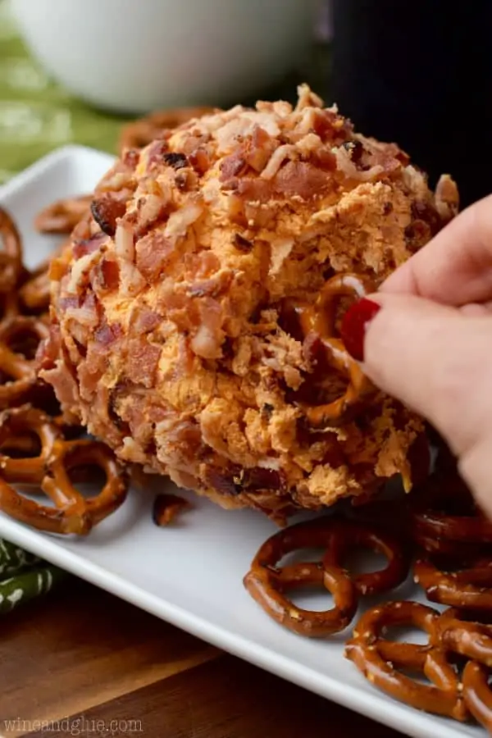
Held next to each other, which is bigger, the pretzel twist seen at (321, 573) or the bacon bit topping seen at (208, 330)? The pretzel twist
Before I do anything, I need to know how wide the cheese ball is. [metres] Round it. 0.11 m
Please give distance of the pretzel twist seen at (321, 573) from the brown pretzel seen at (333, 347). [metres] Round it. 0.06 m
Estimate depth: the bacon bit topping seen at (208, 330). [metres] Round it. 0.39 m
